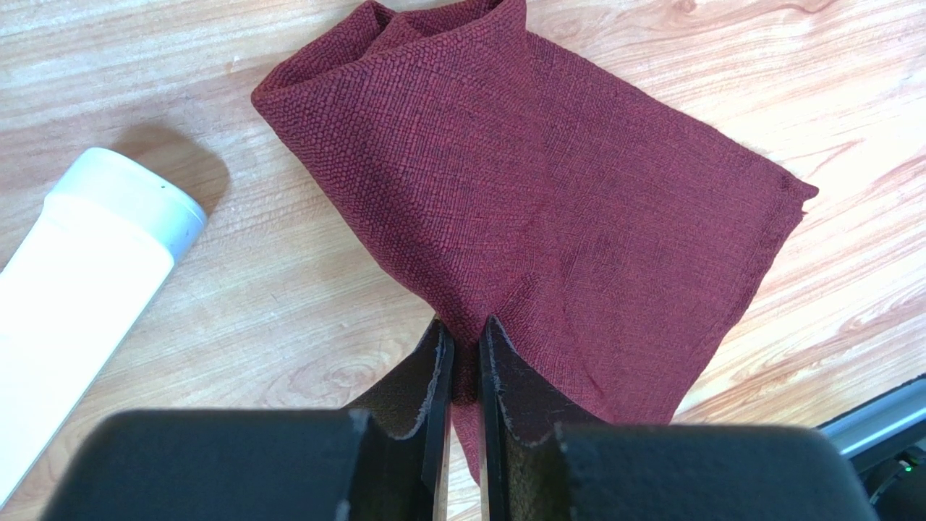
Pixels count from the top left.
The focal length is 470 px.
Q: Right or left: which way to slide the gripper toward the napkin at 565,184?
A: Right.
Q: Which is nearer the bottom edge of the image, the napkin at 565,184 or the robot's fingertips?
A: The robot's fingertips.
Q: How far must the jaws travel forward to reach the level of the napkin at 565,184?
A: About 4.9 centimetres.
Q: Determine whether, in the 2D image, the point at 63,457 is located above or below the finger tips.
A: Below.
